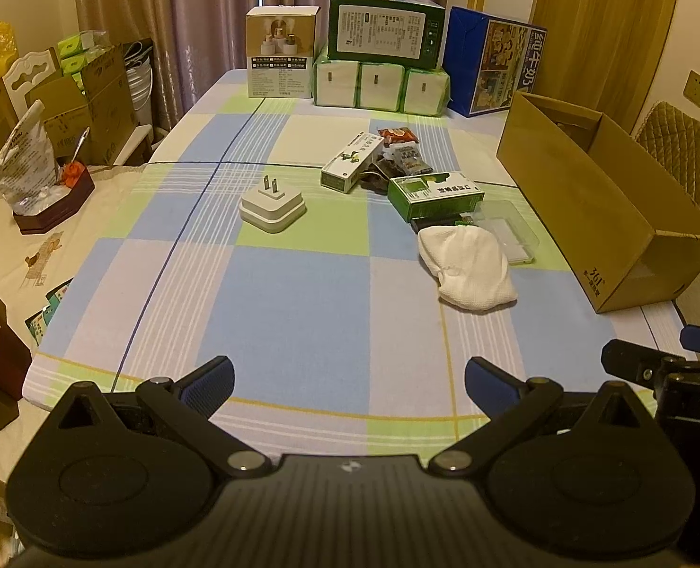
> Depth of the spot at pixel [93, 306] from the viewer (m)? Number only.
0.301
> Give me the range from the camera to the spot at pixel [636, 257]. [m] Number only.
0.272
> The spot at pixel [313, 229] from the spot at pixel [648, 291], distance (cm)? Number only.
42.4
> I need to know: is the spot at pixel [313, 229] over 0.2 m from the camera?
yes
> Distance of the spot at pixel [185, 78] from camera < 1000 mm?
no
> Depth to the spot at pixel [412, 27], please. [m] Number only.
0.490
